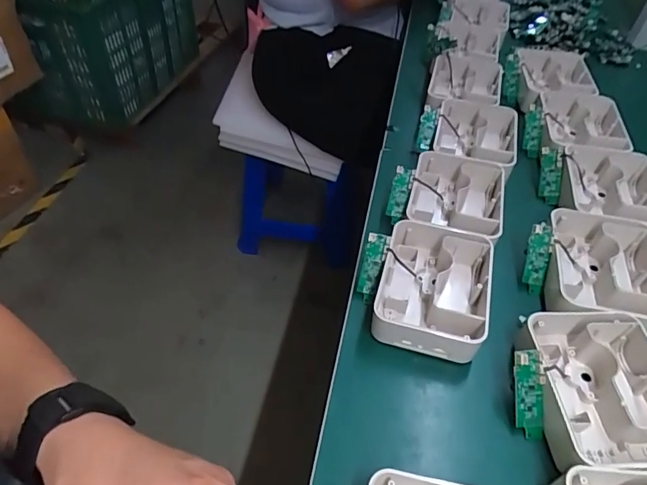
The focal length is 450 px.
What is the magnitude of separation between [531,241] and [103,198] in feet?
4.960

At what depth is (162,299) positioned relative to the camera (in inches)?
53.14

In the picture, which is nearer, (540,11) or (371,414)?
(371,414)

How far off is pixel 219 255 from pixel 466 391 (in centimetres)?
111.1

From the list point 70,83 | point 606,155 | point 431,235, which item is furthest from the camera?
point 70,83

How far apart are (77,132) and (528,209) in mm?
1574

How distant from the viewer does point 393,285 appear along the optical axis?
45.7cm

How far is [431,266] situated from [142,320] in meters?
1.080

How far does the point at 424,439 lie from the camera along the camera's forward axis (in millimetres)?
367

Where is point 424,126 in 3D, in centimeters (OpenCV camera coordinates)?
(13.3, -15.3, 60.6)

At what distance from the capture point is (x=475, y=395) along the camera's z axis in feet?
1.325

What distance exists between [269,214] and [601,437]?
1058 mm

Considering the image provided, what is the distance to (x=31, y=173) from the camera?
143.2 cm

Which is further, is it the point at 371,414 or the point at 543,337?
the point at 543,337

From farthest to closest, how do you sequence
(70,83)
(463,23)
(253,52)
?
(70,83), (253,52), (463,23)

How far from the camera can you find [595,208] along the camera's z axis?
0.522m

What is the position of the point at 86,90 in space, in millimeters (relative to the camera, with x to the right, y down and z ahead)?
(-795, -509, 1515)

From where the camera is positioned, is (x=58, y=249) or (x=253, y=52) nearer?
(x=253, y=52)

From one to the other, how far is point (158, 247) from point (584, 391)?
1345mm

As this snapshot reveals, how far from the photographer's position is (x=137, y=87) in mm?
1597

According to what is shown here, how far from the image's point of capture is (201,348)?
1294 mm

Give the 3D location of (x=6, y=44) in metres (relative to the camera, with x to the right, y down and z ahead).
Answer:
(-0.861, -0.537, 1.222)

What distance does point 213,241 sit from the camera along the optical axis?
4.711 feet
